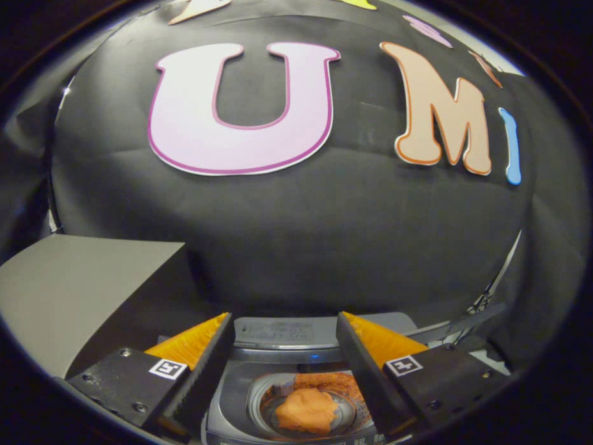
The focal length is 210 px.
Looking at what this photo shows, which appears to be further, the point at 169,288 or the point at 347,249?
the point at 347,249

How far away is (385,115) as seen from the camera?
0.259 metres

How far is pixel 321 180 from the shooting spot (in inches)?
10.73

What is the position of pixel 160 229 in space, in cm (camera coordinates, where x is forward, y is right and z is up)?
(26.0, -19.8, -0.9)

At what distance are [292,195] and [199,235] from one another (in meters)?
0.145

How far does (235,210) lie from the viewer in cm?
26.7

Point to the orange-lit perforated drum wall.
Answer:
(333, 383)

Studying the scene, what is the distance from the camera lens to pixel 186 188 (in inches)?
9.73

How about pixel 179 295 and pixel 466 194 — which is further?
pixel 466 194

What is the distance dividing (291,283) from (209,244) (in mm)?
146

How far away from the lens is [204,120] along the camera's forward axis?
0.225m

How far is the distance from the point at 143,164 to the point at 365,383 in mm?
347

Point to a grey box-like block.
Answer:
(73, 295)

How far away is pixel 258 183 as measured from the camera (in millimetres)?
261

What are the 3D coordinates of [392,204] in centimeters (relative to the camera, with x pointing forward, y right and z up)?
(29.9, 14.8, 3.2)

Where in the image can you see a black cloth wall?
[323,250]

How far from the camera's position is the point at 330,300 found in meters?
0.348

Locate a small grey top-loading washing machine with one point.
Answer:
(285, 403)

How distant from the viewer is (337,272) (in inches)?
12.85

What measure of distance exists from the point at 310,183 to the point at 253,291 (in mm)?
215
